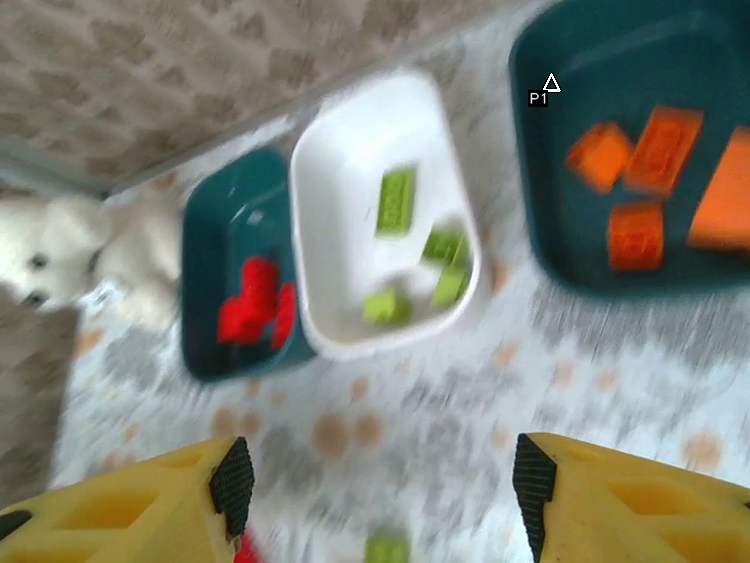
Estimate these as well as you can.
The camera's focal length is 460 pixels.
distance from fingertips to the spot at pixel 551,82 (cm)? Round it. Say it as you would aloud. thirty-nine centimetres
